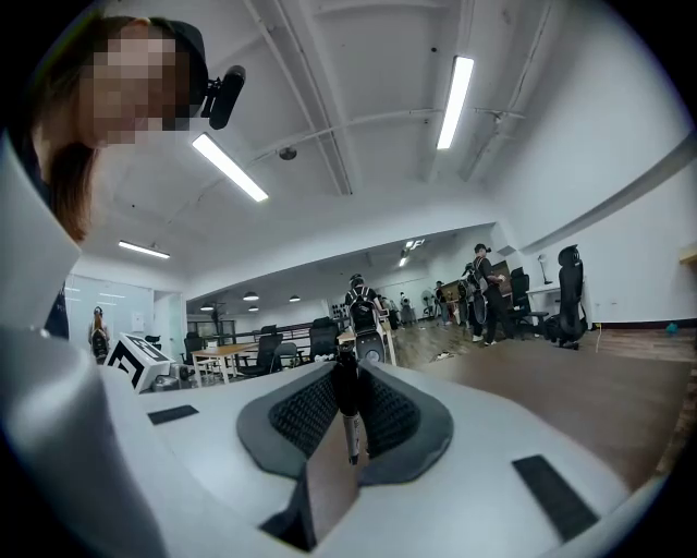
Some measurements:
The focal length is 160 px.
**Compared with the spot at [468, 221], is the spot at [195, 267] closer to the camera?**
no

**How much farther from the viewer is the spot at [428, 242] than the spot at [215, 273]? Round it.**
155 centimeters

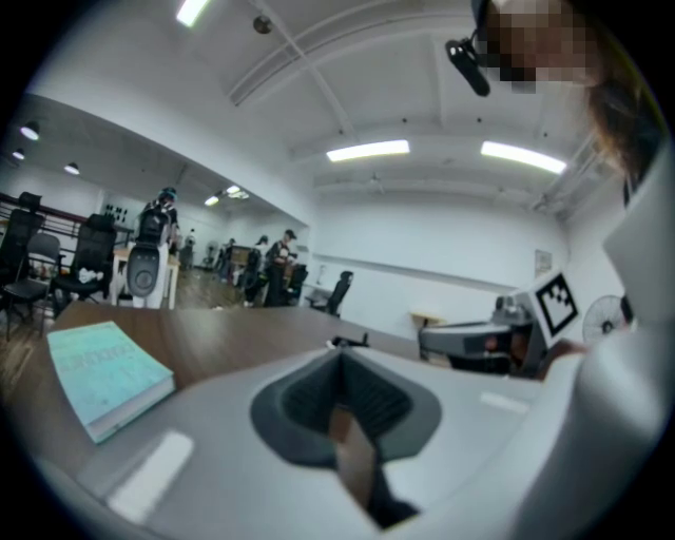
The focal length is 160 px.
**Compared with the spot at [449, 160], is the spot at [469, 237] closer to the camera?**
no

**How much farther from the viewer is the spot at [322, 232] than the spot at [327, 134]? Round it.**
157 centimeters

